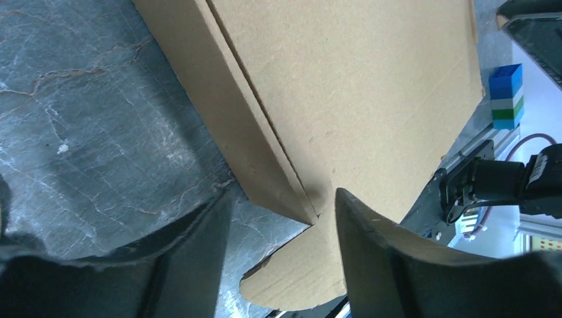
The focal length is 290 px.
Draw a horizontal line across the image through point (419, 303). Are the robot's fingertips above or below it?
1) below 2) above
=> 2) above
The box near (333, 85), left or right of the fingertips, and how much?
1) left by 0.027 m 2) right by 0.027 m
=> 2) right by 0.027 m
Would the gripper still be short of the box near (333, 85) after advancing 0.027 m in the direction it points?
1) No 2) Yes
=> 2) Yes
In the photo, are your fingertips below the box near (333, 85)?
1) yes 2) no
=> 1) yes
